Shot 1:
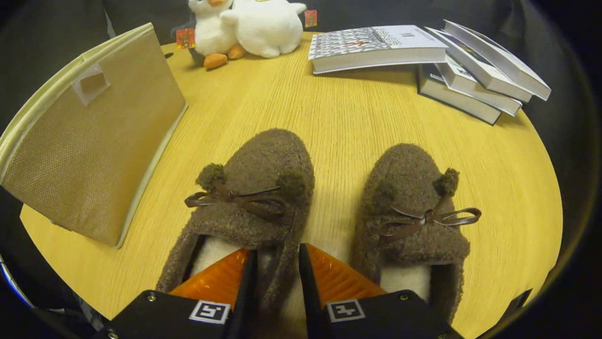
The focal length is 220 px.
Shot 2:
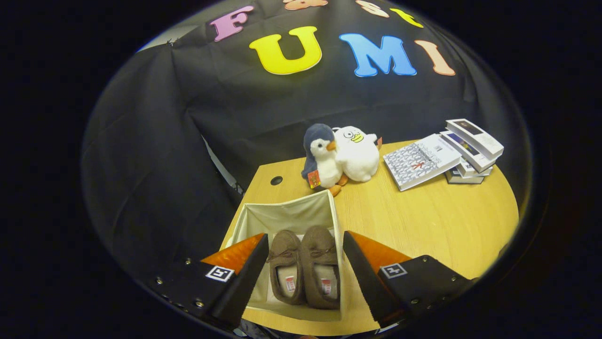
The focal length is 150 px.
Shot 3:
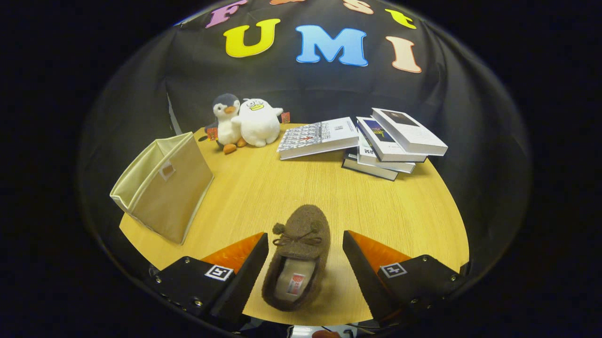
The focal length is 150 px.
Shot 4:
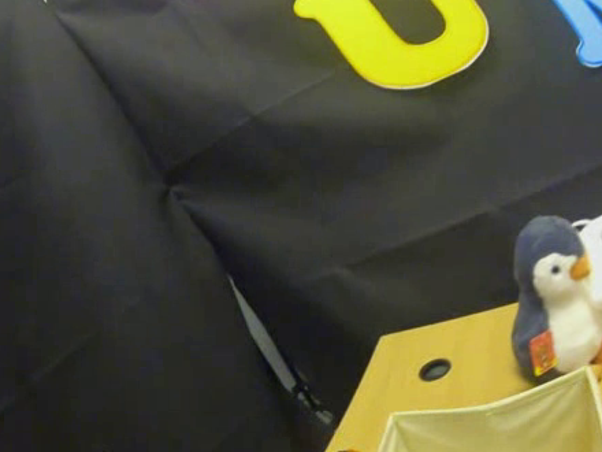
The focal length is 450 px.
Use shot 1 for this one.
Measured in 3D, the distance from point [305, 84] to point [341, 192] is 22 centimetres.
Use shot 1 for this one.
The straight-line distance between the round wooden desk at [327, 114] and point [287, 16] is 27 centimetres.
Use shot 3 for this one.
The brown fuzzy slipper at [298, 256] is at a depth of 19 centimetres.
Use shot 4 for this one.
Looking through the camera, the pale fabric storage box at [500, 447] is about 33 centimetres away.
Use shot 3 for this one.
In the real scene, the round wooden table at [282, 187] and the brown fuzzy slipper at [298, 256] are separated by 22 centimetres, point to point.
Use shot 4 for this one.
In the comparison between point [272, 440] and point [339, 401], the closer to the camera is point [272, 440].
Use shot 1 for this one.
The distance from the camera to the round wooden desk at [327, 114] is 29 centimetres.
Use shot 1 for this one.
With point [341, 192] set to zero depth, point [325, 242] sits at -3 centimetres.
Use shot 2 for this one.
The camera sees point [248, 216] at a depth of 32 centimetres.
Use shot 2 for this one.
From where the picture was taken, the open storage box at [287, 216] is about 33 centimetres away.
